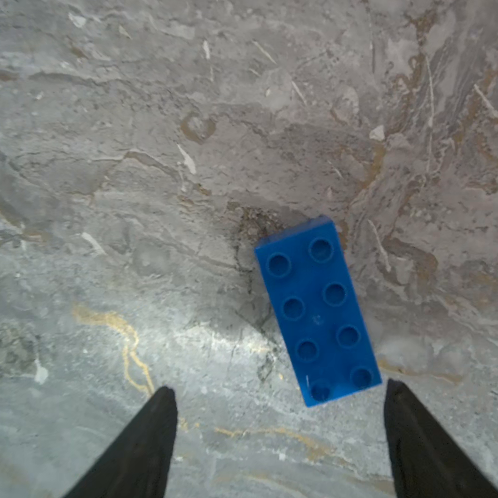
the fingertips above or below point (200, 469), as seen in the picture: above
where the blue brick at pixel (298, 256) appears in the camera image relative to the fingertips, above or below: above
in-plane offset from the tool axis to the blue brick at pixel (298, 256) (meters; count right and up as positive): (0.010, 0.024)
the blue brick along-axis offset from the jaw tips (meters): 0.037
